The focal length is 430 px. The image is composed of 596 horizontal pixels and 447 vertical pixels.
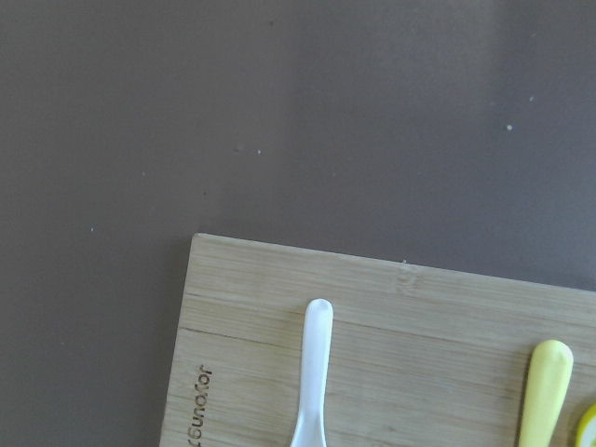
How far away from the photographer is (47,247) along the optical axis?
0.323 metres

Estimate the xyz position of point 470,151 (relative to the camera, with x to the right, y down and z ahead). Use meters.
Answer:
(0.112, -0.046, 0.280)

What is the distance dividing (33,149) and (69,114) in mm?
40

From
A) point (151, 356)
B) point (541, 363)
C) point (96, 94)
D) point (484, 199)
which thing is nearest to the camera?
point (541, 363)

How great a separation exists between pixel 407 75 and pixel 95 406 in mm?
319

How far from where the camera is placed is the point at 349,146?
0.961 ft

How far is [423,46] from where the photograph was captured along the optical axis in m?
0.290

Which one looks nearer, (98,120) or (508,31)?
(508,31)

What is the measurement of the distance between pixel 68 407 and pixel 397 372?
23.6 cm

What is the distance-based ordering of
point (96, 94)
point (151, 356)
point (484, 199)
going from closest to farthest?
point (484, 199), point (151, 356), point (96, 94)

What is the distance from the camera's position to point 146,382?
0.994 ft

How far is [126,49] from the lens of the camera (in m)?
0.323

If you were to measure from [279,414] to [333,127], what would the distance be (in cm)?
19.1

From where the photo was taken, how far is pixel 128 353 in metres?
0.307

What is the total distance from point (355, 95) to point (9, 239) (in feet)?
0.918

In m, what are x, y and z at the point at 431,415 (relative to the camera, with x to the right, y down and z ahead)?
(0.079, 0.116, 0.258)

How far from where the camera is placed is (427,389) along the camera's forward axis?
25.9 centimetres

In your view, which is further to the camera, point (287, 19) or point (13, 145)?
point (13, 145)

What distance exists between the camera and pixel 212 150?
30.8 centimetres

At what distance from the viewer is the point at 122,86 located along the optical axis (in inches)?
12.68

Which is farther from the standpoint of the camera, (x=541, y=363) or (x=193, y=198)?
(x=193, y=198)

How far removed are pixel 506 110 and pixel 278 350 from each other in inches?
8.38

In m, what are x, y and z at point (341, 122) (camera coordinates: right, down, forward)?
(0.029, -0.068, 0.295)
